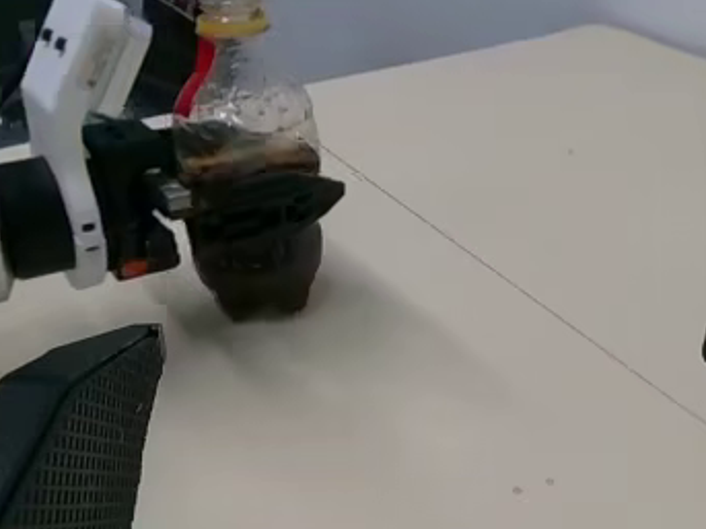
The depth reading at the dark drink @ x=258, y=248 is 39 cm.
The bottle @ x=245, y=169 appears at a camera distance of 37 cm.
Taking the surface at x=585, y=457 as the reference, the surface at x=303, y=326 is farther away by 8 cm.
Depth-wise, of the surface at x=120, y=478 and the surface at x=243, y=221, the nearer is the surface at x=120, y=478.
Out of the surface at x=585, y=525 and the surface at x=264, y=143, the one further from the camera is the surface at x=264, y=143.
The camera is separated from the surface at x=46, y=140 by 33 cm.
